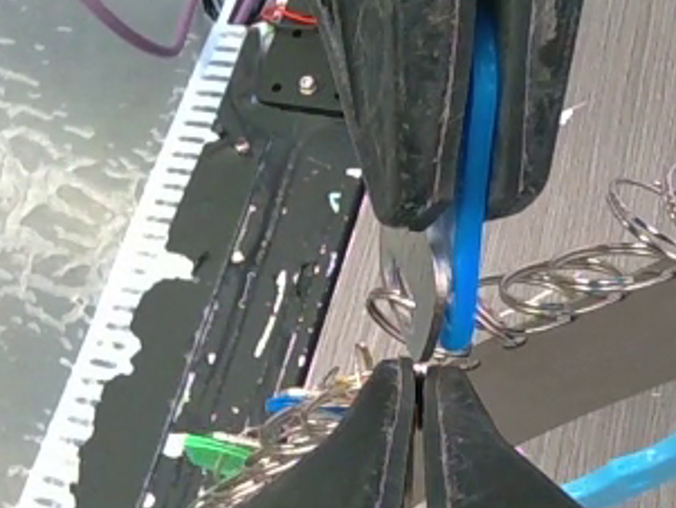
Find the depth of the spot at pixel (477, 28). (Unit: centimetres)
9

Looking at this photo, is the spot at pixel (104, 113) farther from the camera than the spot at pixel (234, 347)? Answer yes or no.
yes

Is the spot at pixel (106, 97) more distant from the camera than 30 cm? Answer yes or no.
yes

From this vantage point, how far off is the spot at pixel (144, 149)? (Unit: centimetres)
55

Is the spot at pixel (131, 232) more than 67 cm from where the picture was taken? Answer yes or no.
no

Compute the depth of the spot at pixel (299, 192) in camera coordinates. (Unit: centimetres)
51

